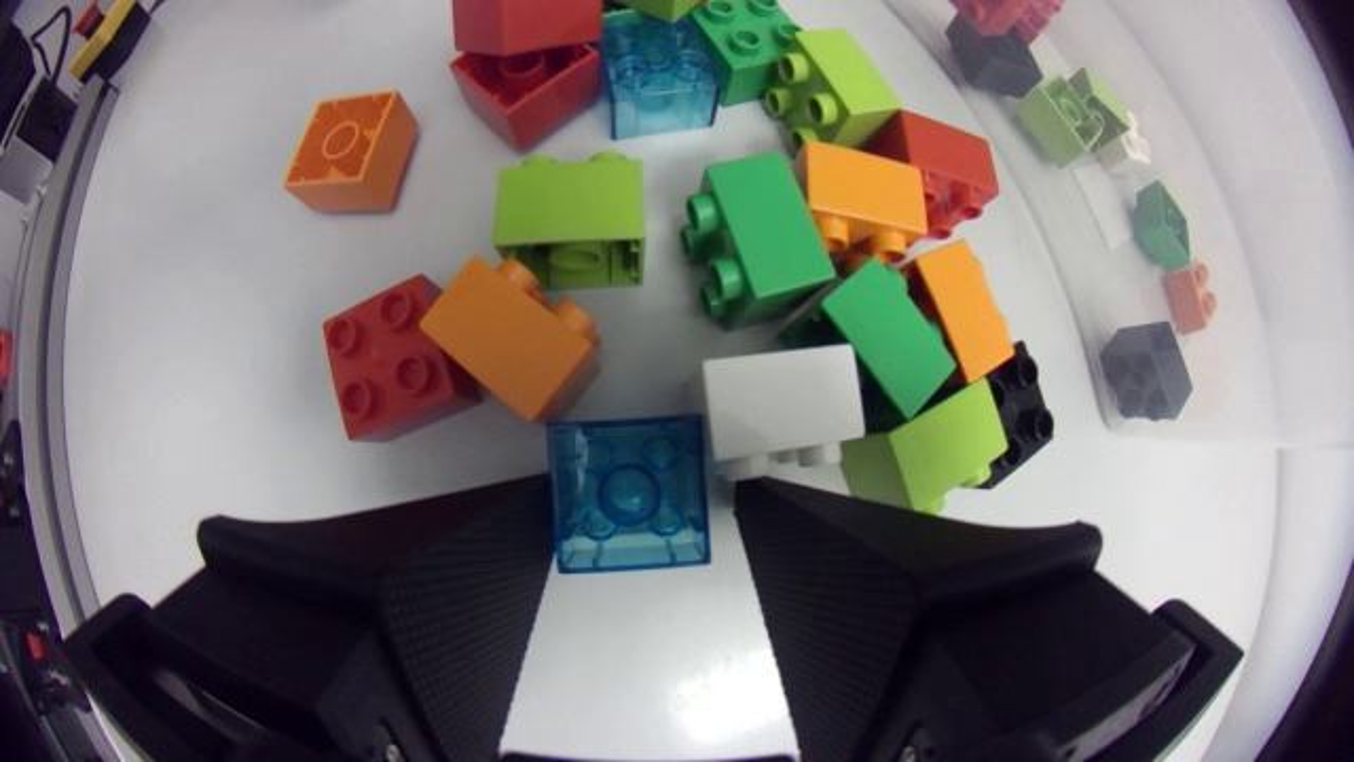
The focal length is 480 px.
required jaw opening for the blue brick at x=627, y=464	0.031 m
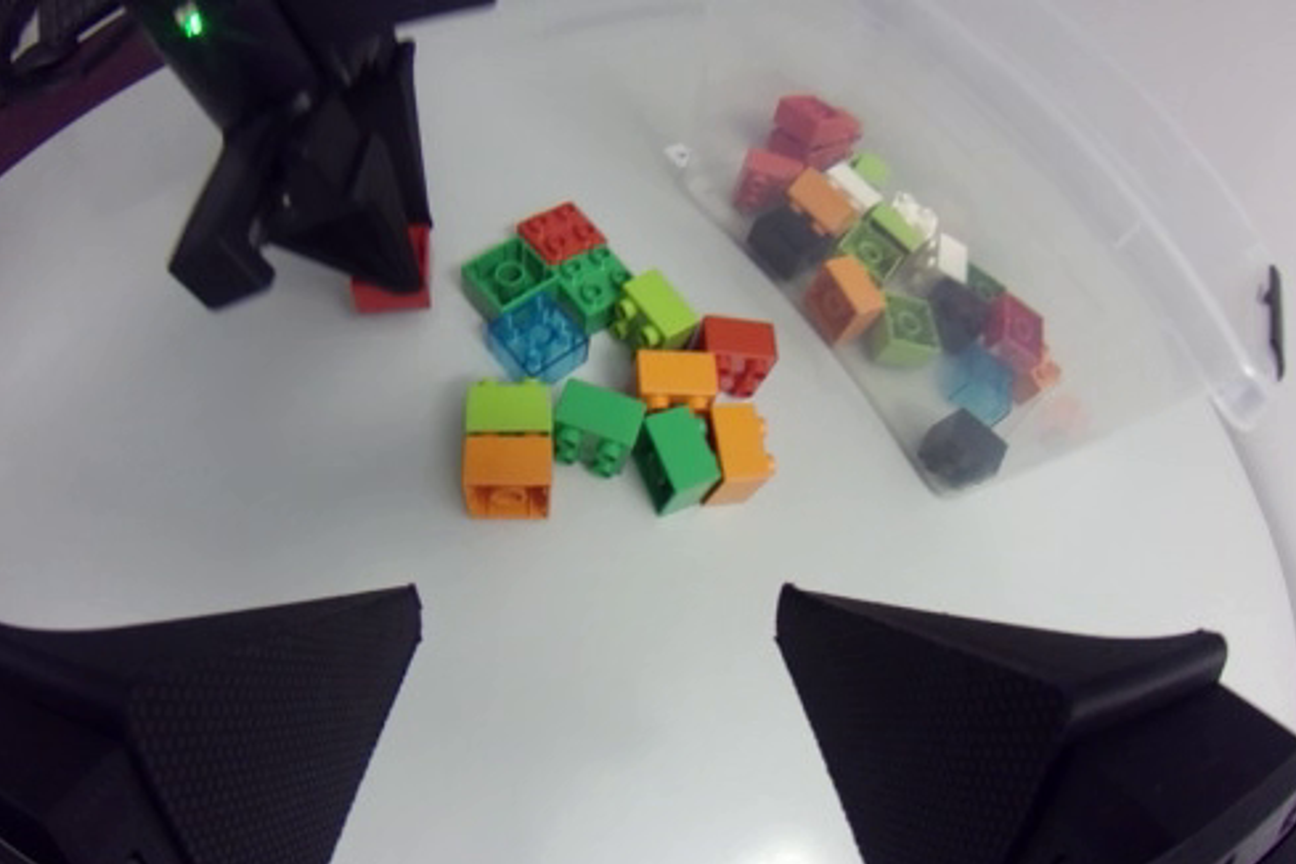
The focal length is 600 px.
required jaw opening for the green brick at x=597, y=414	0.031 m
